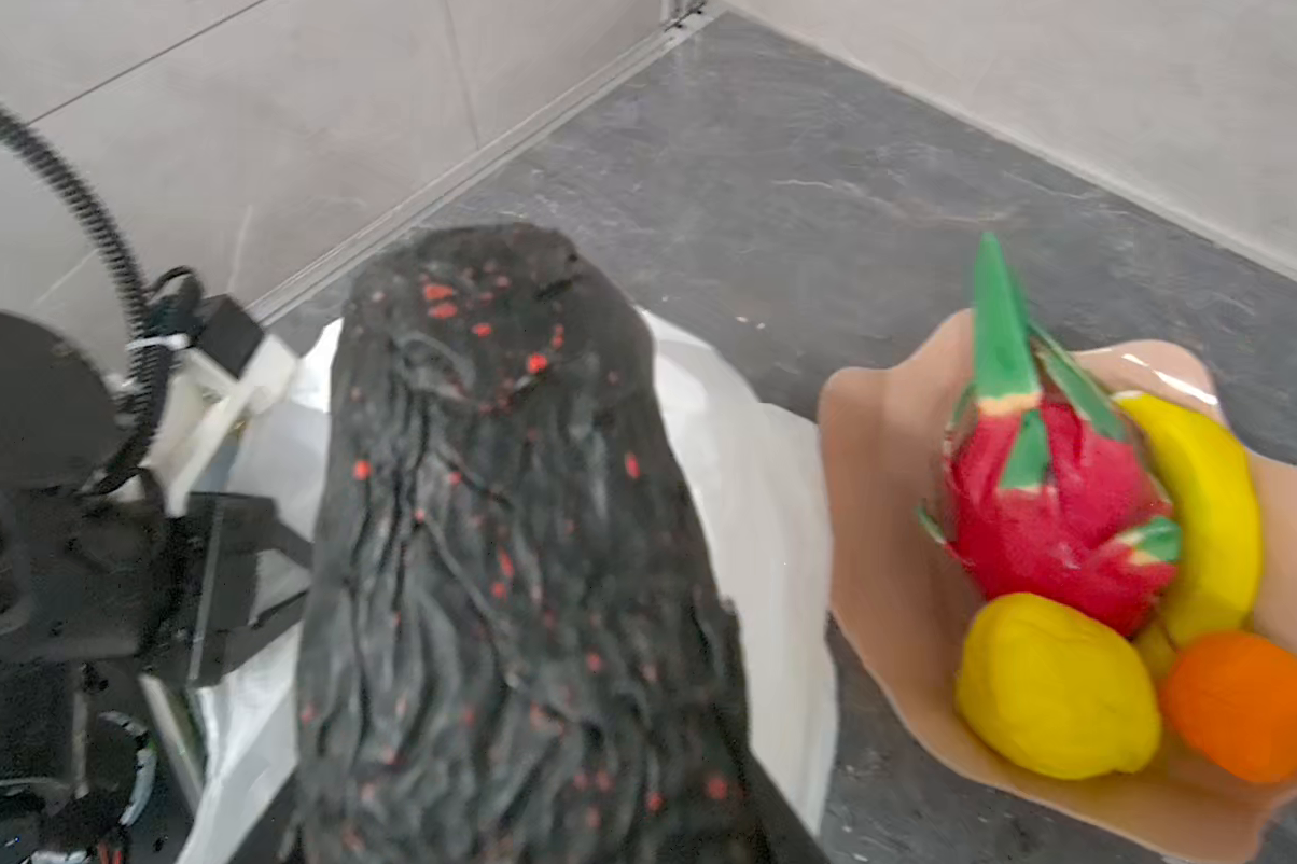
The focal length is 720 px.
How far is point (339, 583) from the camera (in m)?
0.07
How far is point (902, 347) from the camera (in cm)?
50.0
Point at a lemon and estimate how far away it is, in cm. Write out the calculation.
Position in the image: (1051, 685)
Edges: (1023, 767), (1097, 621)
Apparent size = √((1097 - 1023)² + (767 - 621)²) = 164 px
Actual size ≈ 6.7 cm
Distance = focal length · actual size / apparent size = 720 · 6.7 / 164 = 29.4 cm
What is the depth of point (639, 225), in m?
0.60
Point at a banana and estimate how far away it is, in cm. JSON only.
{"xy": [1202, 460], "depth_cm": 35.9}
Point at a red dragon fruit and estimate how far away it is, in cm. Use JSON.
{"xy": [1059, 528], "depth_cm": 33.3}
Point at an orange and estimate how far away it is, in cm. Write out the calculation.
Position in the image: (1253, 707)
Edges: (1212, 762), (1286, 651)
Apparent size = √((1286 - 1212)² + (762 - 651)²) = 133 px
Actual size ≈ 5.2 cm
Distance = focal length · actual size / apparent size = 720 · 5.2 / 133 = 28.2 cm
